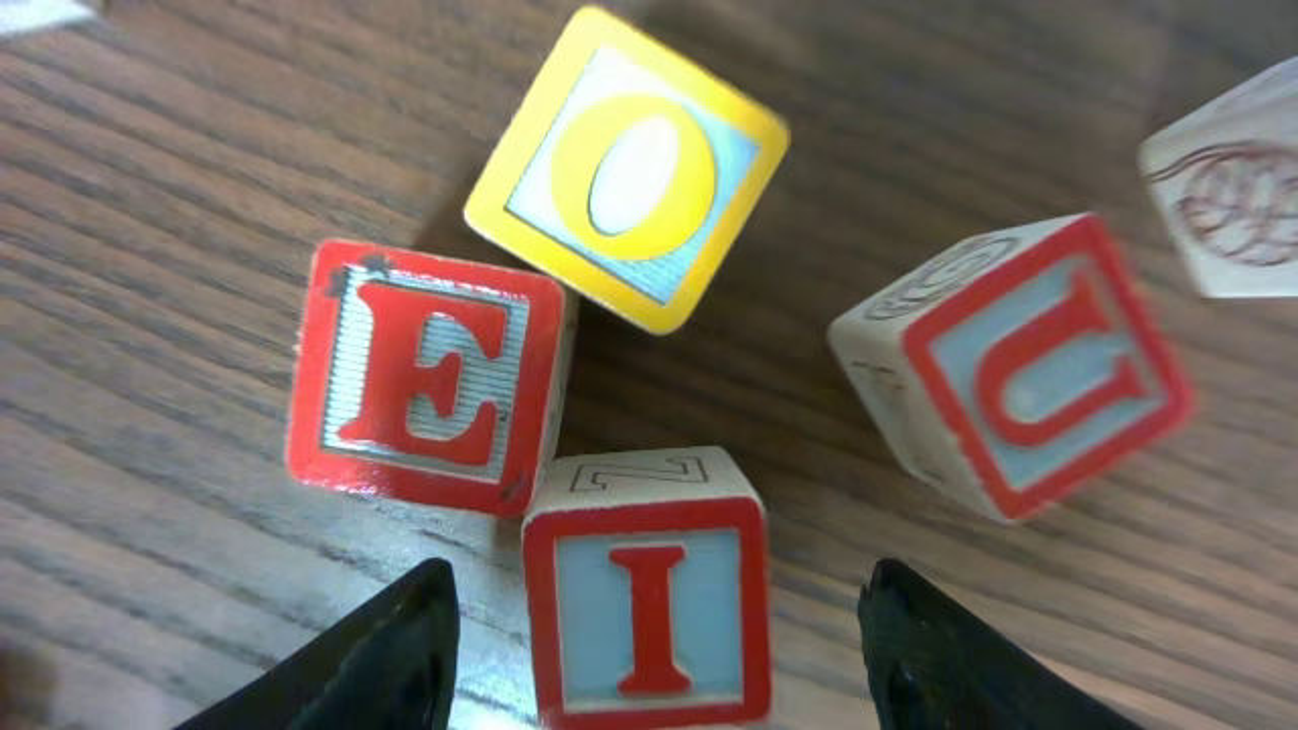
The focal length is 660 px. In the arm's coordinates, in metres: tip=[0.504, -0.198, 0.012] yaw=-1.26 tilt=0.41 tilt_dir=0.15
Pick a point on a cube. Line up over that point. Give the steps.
Cube: at (645, 518)
Going straight down, the gripper lands at: (647, 598)
Error right in the image ≈ -0.001 m
Error up in the image ≈ 0.015 m
Image right, in the arm's axes = (cos(yaw), sin(yaw)) = (cos(-1.26), sin(-1.26)) = (0.306, -0.952)
Image up, in the arm's axes = (-sin(yaw), cos(yaw)) = (0.952, 0.306)
Move = error right * image right + error up * image up = -0.001 * (0.306, -0.952) + 0.015 * (0.952, 0.306) = (0.014, 0.006) m
Goal = tip + move = (0.504, -0.198) + (0.014, 0.006) = (0.518, -0.192) m
Distance to move = sqrt(0.014^2 + 0.006^2) = 0.015 m
Lined up before the move (within 0.02 m)? 0.015 < 0.02, so yes
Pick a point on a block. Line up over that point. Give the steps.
Block: at (637, 155)
Going straight down, the gripper lands at: (647, 598)
Error right in the image ≈ -0.002 m
Error up in the image ≈ 0.058 m
Image right, in the arm's axes = (cos(yaw), sin(yaw)) = (cos(-1.26), sin(-1.26)) = (0.306, -0.952)
Image up, in the arm's axes = (-sin(yaw), cos(yaw)) = (0.952, 0.306)
Move = error right * image right + error up * image up = -0.002 * (0.306, -0.952) + 0.058 * (0.952, 0.306) = (0.055, 0.020) m
Goal = tip + move = (0.504, -0.198) + (0.055, 0.020) = (0.559, -0.178) m
Distance to move = sqrt(0.055^2 + 0.020^2) = 0.059 m
Lined up before the move (within 0.02 m)? 0.059 >= 0.02, so no
